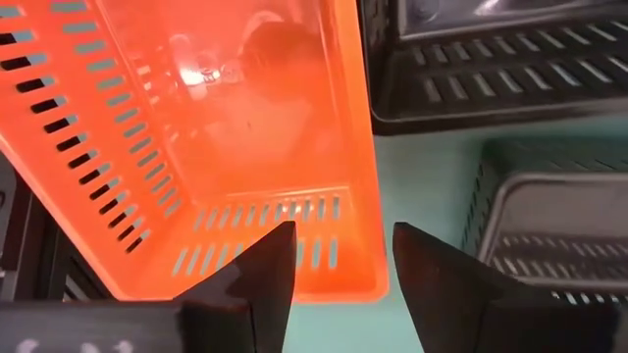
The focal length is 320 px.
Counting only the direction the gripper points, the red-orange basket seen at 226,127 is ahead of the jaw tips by 52 mm.
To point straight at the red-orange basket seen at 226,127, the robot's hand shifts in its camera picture up.
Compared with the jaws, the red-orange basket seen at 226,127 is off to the left.
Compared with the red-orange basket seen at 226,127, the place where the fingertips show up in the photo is lower.
